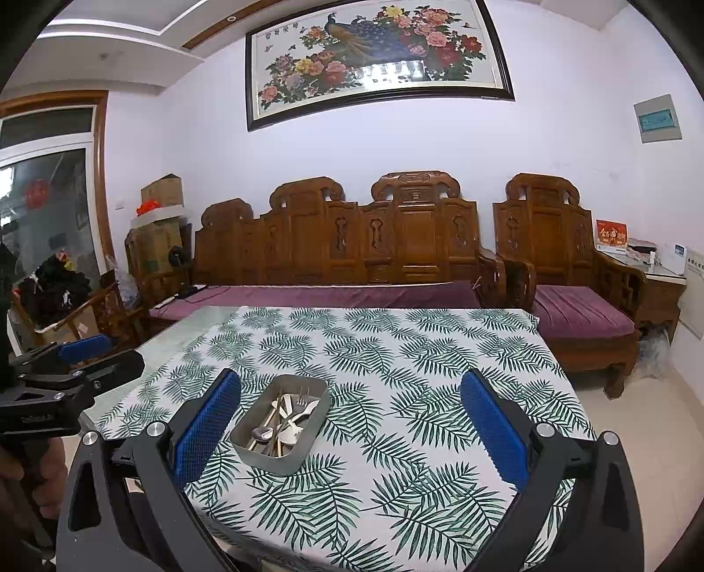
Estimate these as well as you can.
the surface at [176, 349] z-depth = 79 cm
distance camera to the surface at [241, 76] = 146 cm
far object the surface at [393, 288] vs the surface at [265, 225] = the surface at [265, 225]
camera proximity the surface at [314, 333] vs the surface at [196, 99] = the surface at [314, 333]
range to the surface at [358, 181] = 156 cm
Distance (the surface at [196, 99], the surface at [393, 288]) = 231 cm
